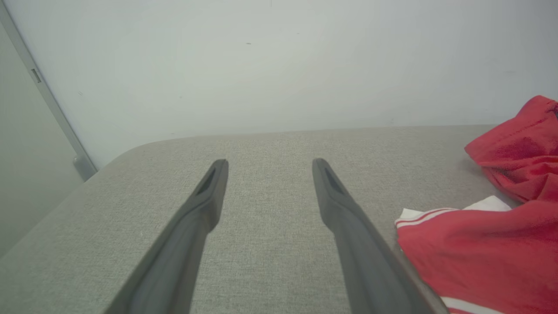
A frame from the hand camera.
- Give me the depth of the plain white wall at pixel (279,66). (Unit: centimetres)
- 54.5 cm.
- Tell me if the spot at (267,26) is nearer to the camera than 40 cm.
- No.
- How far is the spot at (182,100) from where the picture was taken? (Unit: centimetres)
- Close to 61.0 cm.
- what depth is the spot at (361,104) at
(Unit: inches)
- Depth: 22.9 in.
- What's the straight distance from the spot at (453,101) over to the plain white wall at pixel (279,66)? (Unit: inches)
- Estimated: 18.9 in.
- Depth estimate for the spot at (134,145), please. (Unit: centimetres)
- Somewhere near 70.3 cm.
